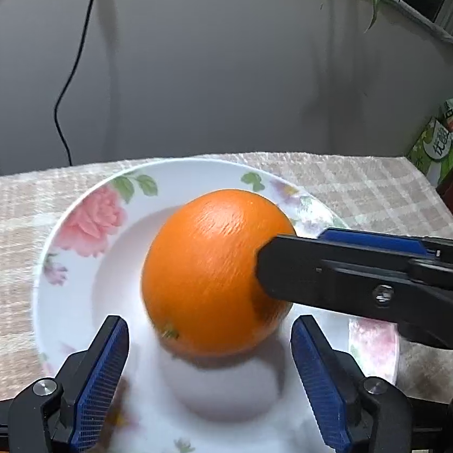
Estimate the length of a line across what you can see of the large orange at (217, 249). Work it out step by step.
Actual size ≈ 6.4 cm
Opposite edges: (212, 355), (221, 190)
Size in the image = √((221 - 212)² + (355 - 190)²) = 165 px
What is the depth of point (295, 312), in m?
0.17
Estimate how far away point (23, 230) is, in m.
0.17
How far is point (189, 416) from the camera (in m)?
0.12
